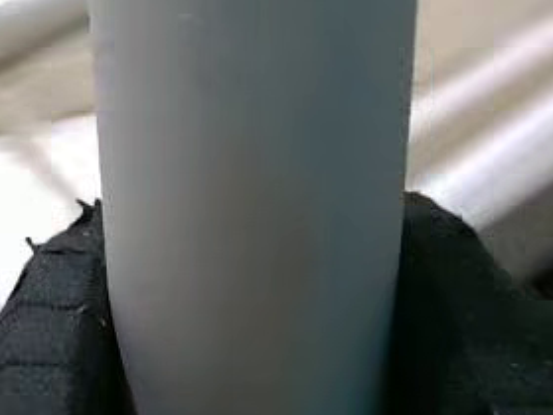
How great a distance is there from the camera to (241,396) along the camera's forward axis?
7.0 centimetres

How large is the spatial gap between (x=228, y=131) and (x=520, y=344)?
0.030m

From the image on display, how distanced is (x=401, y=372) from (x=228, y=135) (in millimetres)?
30

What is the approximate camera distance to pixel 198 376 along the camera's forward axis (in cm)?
6.9

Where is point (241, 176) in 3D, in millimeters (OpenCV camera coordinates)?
(-3, -2, 63)

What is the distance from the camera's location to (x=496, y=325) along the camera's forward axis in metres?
0.071

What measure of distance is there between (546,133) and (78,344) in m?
0.242

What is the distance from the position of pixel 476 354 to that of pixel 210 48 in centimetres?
3.2

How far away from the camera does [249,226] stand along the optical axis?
0.210 feet

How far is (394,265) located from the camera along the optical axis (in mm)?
75

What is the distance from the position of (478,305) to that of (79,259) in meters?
0.037

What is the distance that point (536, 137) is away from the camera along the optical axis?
282mm

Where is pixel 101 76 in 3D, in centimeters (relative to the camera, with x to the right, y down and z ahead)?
(-1.5, -1.1, 6.6)

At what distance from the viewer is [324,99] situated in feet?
0.205

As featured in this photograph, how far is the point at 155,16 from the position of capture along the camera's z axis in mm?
61

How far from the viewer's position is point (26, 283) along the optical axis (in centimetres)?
7.4

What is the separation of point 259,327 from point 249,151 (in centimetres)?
1.5

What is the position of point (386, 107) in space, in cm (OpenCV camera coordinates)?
(0.9, -0.8, 6.6)
